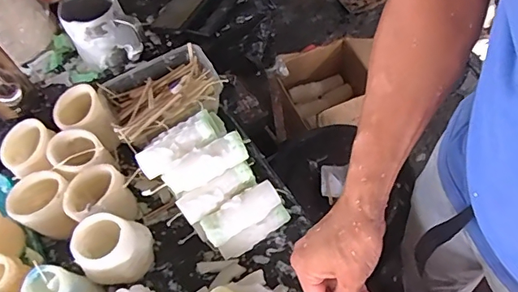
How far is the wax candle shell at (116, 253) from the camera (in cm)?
56.9
